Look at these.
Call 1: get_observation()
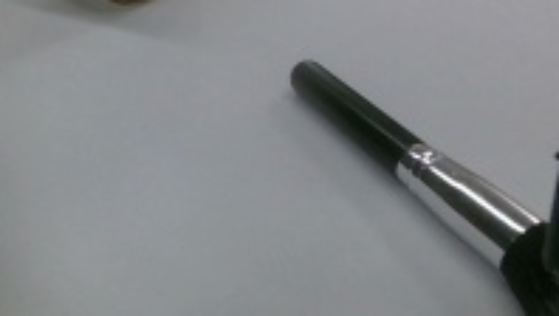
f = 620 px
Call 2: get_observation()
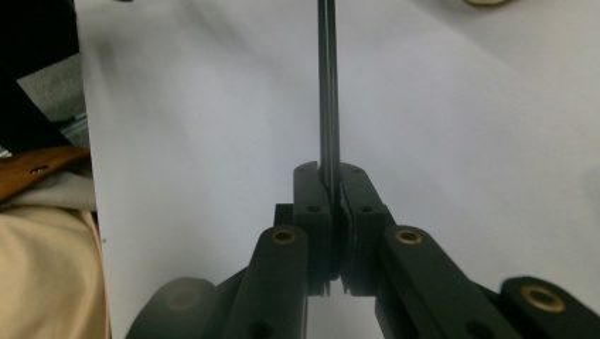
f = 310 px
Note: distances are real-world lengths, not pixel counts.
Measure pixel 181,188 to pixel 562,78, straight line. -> approx. 0.242 m
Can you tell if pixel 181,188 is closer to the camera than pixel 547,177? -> nope
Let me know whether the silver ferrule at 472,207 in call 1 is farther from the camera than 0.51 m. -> nope
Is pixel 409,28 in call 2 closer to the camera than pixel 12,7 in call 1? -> yep
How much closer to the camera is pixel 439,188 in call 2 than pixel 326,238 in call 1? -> 0.057 m
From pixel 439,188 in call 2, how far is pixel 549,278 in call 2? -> approx. 0.060 m
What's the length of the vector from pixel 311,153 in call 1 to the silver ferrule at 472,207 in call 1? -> approx. 0.069 m
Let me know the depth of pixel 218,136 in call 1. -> approx. 0.266 m
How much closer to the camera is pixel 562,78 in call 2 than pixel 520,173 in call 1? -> 0.063 m
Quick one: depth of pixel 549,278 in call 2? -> approx. 0.135 m
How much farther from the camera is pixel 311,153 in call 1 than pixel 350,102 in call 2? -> 0.053 m
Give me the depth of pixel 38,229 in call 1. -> approx. 0.224 m
